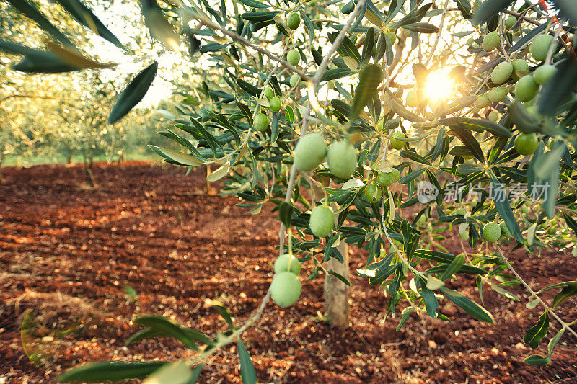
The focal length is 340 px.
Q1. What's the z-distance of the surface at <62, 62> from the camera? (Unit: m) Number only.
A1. 0.156

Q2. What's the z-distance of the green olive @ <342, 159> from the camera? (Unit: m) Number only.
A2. 0.180

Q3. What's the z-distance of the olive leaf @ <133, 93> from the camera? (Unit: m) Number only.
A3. 0.200

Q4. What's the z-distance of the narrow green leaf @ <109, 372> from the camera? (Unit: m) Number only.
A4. 0.155

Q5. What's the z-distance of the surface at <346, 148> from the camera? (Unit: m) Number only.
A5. 0.177

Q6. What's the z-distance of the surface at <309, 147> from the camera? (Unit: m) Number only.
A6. 0.181

